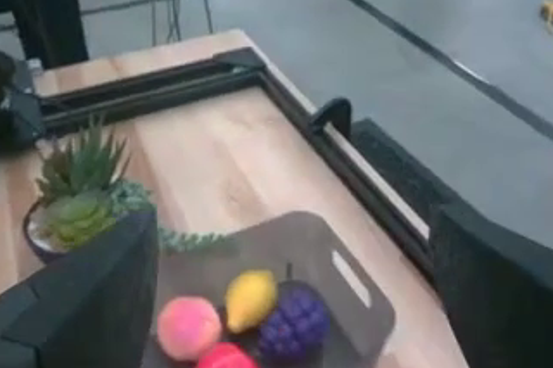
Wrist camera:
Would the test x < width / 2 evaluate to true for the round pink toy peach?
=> Yes.
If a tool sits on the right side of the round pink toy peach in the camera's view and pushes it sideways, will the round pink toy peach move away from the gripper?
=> Yes.
